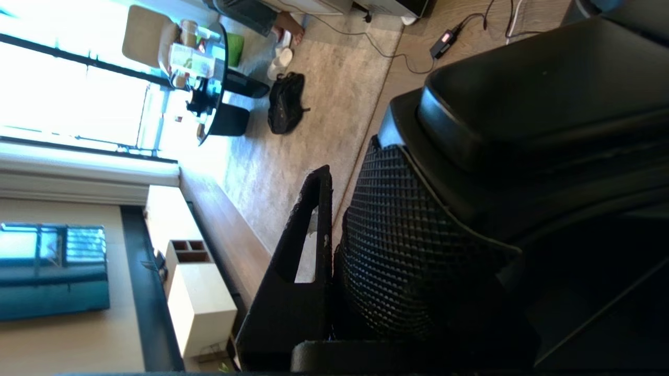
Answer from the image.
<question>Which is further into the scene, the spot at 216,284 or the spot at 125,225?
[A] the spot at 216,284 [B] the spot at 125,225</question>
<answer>B</answer>
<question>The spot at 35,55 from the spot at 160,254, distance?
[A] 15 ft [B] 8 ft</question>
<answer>B</answer>
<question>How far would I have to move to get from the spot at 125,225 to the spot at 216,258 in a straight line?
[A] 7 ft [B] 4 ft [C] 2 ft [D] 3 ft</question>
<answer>B</answer>
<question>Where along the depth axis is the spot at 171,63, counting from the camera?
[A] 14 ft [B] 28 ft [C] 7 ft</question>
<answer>C</answer>
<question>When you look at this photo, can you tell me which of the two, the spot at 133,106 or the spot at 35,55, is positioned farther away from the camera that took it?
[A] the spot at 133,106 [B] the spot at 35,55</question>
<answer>A</answer>
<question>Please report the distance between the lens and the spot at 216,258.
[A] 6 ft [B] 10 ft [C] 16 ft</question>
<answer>B</answer>
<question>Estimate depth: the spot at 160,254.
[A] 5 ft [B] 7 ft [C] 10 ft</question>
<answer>C</answer>
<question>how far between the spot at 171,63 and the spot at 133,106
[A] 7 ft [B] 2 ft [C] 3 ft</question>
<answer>A</answer>
